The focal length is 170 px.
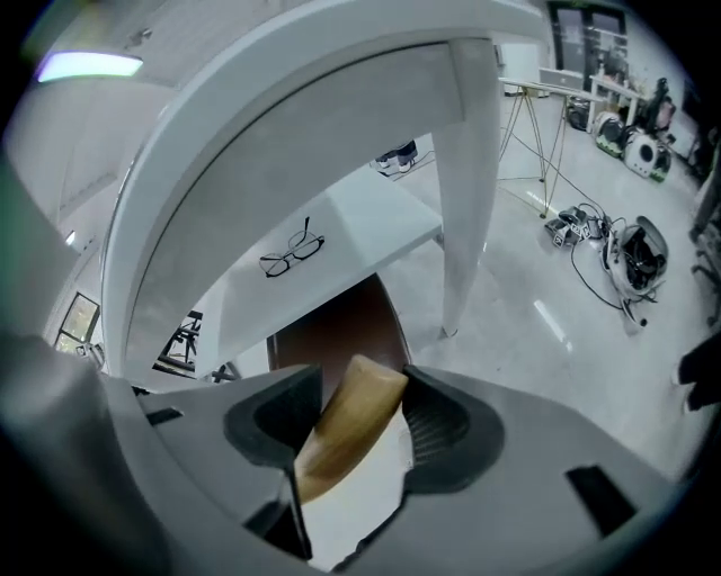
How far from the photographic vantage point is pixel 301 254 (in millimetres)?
306

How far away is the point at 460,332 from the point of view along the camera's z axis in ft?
2.063

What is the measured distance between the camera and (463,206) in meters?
0.146

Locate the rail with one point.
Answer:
(338, 432)

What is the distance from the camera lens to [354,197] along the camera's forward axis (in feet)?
1.062

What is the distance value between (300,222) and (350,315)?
250 millimetres

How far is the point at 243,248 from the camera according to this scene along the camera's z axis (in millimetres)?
97

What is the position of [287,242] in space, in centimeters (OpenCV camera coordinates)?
(-16.3, -9.4, 35.0)

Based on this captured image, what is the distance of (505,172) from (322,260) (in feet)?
4.753

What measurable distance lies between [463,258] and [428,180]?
1.250 metres

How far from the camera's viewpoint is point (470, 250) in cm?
18.7

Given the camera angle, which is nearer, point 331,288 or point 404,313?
point 331,288

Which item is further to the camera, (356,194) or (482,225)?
(356,194)

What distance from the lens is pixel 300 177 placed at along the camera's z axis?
7.4 cm

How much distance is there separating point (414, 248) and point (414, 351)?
574mm

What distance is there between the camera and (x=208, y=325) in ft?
1.230

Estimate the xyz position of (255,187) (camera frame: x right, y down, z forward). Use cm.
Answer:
(-5.0, -4.6, 6.5)

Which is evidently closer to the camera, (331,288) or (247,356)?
(331,288)
